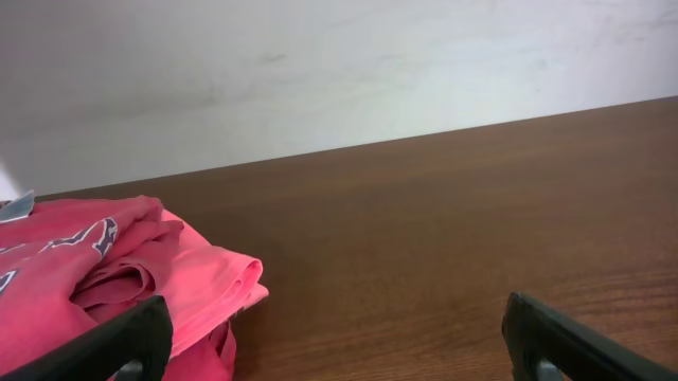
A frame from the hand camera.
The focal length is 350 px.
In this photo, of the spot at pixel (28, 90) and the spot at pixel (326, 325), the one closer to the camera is the spot at pixel (326, 325).
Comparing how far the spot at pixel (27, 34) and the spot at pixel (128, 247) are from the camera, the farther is the spot at pixel (27, 34).
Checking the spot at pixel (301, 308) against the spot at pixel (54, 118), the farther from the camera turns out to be the spot at pixel (54, 118).
